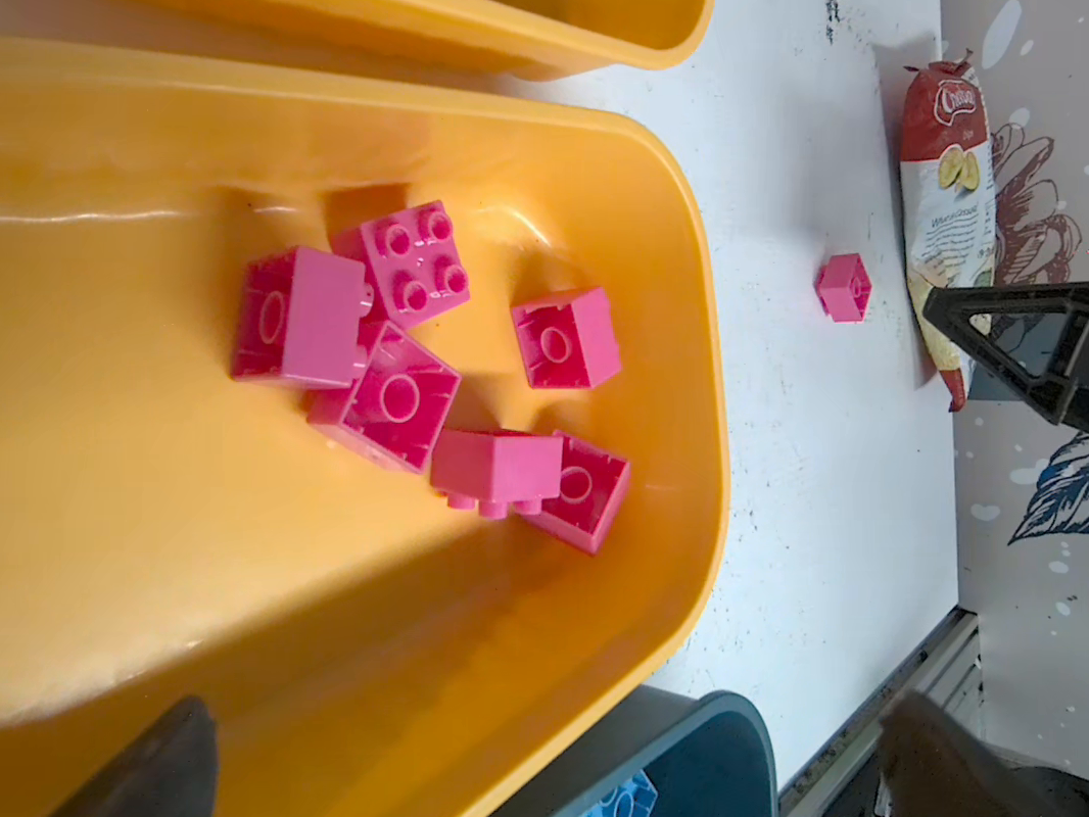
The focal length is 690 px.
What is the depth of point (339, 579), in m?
0.210
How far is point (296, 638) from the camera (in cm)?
19.9
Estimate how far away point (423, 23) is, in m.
0.176
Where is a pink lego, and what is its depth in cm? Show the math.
Position in the image: (568, 345)
Edge pixels: (557, 294), (577, 388)
Span in the image = √((577 - 557)² + (388 - 294)²) = 96 px
True span ≈ 3.5 cm
Distance = focal length × true span / span in the image = 690 × 3.5 / 96 = 25.2 cm
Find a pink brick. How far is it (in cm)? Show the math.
Position in the image: (302, 307)
Edge pixels: (295, 386), (313, 249)
Span in the image = √((313 - 295)² + (386 - 249)²) = 138 px
True span ≈ 3.2 cm
Distance = focal length × true span / span in the image = 690 × 3.2 / 138 = 16.0 cm
